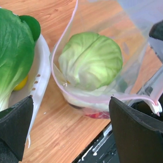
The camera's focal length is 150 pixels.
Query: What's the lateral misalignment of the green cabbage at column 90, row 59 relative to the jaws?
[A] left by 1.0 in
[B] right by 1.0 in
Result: [B] right by 1.0 in
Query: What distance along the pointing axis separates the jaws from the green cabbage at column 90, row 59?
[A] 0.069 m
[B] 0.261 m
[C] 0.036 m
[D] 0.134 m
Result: [A] 0.069 m
